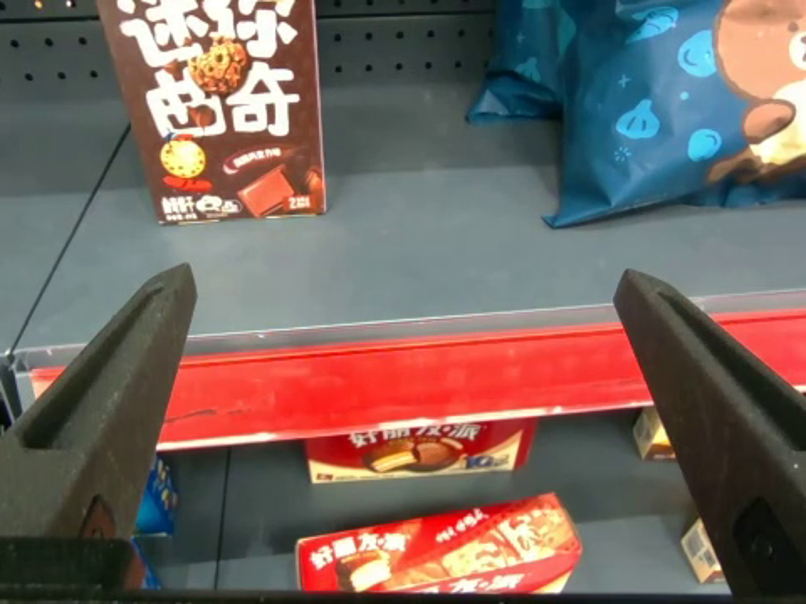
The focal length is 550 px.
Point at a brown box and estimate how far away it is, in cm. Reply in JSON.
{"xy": [214, 57], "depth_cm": 26.1}
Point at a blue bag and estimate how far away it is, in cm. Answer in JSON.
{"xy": [736, 101], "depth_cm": 26.1}
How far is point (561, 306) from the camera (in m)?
0.248
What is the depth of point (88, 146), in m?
0.383
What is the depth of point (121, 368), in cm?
9.2
